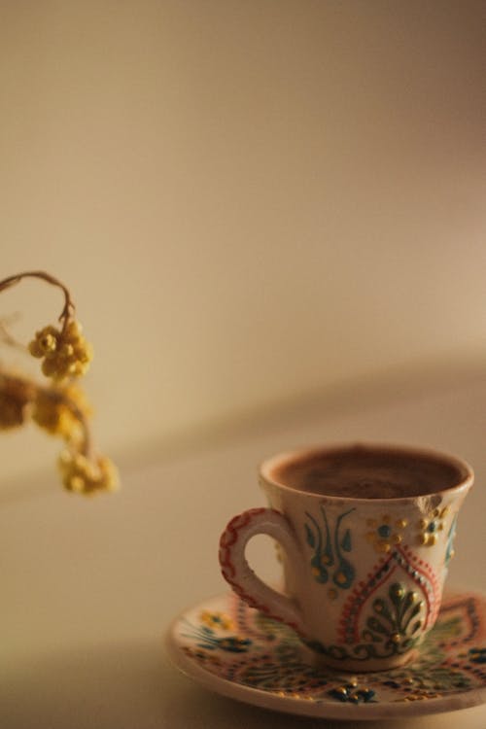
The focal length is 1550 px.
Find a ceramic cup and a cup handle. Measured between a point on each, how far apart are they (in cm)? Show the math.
Ceramic cup: at (354, 547), depth ≈ 46.1 cm
Cup handle: at (244, 570), depth ≈ 47.0 cm
Difference in the image plane ≈ 3.4 cm
Depth difference = 47.0 - 46.1 = 0.9 cm
Straight-line distance = √(difference in the image plane² + depth difference²) = √(3.4² + 0.9²) = 3.5 cm
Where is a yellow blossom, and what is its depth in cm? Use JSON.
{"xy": [62, 351], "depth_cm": 40.6}
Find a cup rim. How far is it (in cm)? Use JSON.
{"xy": [367, 446], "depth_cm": 52.2}
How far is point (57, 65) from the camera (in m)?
0.66
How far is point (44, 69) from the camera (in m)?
0.65
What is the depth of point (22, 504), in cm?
65.5
